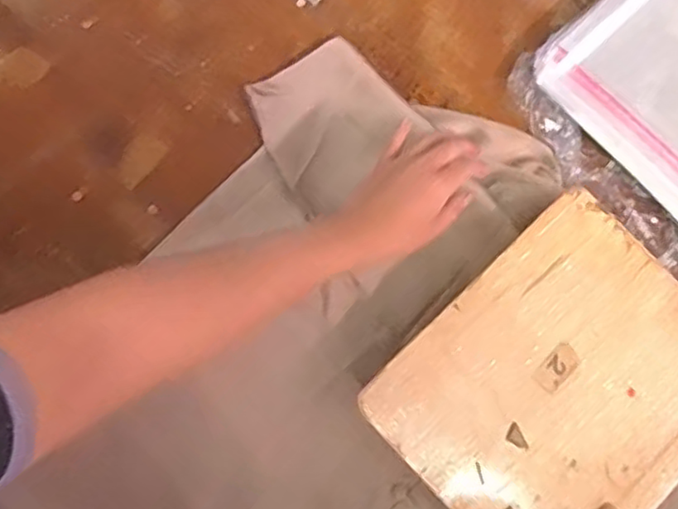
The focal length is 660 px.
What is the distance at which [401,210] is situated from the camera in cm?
53.7

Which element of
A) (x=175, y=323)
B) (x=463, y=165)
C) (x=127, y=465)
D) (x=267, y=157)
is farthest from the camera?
(x=267, y=157)

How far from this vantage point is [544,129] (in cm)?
67.8

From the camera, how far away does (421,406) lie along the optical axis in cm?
58.2

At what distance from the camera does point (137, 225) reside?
0.69m

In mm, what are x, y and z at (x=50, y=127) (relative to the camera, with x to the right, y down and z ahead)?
(-302, -135, 716)

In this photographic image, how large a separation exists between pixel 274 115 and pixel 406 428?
0.35m

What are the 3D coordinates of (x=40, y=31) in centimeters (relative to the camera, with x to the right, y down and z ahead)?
(-32.6, -24.4, 74.2)

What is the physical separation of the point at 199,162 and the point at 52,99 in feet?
0.57

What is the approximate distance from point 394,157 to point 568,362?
240 mm

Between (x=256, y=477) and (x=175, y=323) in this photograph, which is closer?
(x=175, y=323)

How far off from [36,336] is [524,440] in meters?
0.40

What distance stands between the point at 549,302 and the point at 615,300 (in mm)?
60

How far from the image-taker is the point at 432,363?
585mm

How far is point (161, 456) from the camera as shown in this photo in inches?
24.72

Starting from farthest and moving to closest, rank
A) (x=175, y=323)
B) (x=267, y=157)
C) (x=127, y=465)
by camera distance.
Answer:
(x=267, y=157) → (x=127, y=465) → (x=175, y=323)

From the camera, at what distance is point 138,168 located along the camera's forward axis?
70.7 cm

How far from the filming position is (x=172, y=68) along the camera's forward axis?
73.2cm

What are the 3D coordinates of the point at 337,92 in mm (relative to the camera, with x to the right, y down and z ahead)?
(0, -175, 708)

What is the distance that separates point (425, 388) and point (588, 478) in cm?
16.1

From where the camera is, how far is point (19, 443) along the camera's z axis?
31.7 centimetres

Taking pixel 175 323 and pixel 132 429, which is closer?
pixel 175 323

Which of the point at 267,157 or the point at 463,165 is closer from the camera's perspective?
the point at 463,165
